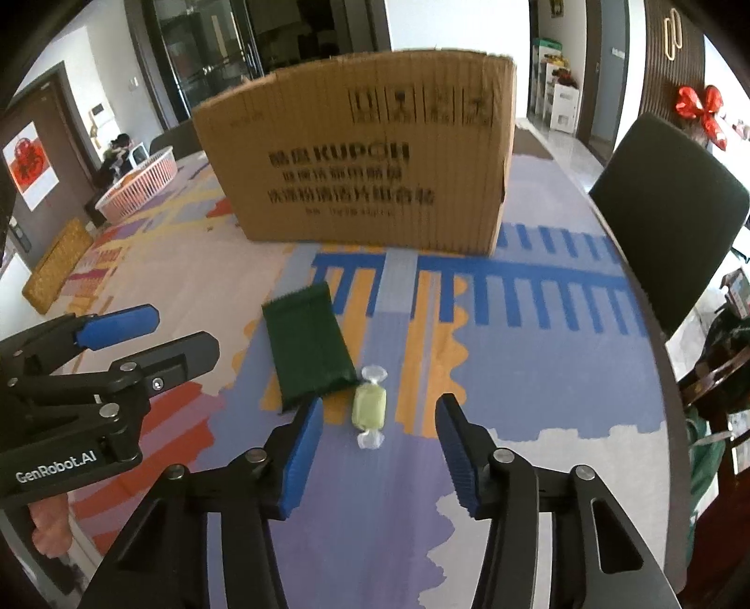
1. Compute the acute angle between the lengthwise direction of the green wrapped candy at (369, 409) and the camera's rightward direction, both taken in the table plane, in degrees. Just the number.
84
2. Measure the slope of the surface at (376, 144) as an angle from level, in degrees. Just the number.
87
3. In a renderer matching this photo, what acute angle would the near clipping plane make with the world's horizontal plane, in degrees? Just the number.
39
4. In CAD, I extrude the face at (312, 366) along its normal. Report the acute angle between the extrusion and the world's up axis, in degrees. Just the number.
4
